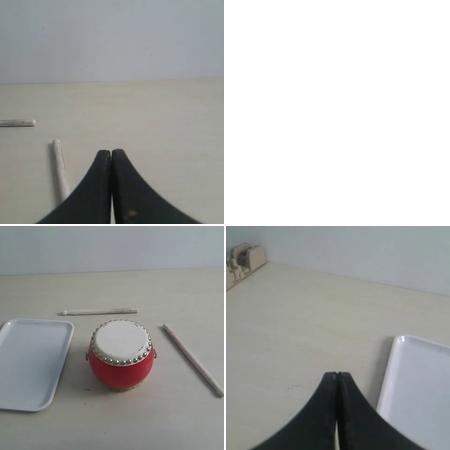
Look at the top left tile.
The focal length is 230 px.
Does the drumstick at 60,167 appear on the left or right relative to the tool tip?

left

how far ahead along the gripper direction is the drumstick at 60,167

approximately 8.9 in

